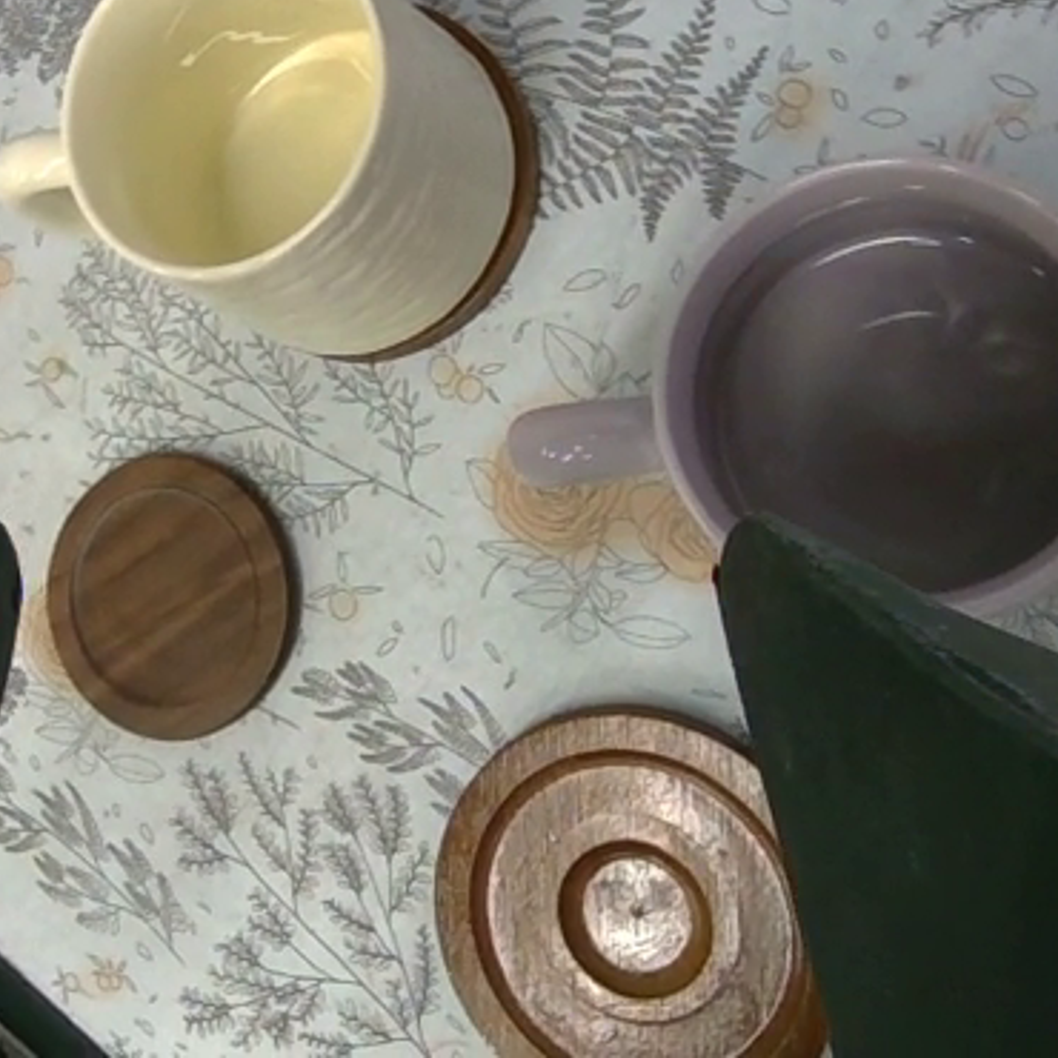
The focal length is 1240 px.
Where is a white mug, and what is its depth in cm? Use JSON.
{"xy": [275, 155], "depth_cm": 37.7}
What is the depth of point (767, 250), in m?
0.27
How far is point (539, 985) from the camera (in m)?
0.34
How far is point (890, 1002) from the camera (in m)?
0.10
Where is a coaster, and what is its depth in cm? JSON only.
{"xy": [172, 579], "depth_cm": 39.3}
